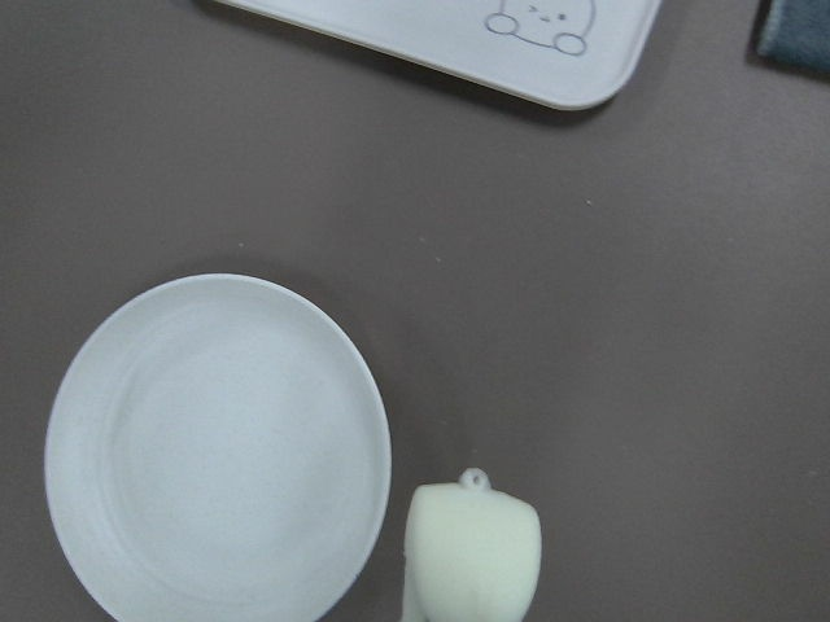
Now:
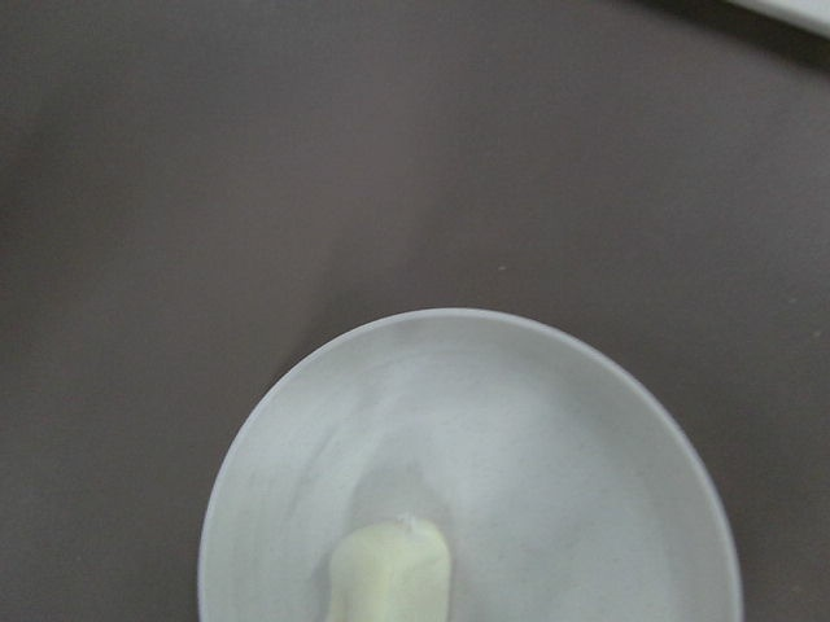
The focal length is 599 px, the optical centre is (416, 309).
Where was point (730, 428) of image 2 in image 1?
[418, 321]
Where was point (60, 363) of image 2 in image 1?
out of view
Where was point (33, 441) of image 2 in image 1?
out of view
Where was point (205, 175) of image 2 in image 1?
[36, 192]
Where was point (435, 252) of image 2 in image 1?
[215, 228]
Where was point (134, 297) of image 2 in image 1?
out of view
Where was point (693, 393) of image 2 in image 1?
[393, 301]
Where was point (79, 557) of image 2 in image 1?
out of view
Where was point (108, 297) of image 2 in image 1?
out of view
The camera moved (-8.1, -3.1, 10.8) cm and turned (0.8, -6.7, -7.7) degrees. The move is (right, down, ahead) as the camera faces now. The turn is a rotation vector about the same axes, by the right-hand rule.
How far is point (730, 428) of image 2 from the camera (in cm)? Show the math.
Match in image 1: (418, 321)
Lens distortion: small
With the camera's turn undone = (418, 321) rotated by (-0.8, 6.7, 7.7) degrees = (486, 334)
Disparity in x = 486 - 730 = -244 px
Pixels from centre = 486 - 416 = 70 px
Depth = (focal length · move right - pixels from centre · move ahead) / disparity = (599 · (-8.1) - 70 · 10.8) / (-244) = (-4851.9 - 756) / (-244) = -5607.9 / (-244) = 23.0 cm
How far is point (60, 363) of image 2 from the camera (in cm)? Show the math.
Match in image 1: out of view, so can't triangulate
Estimated depth ≈ 31.9 cm
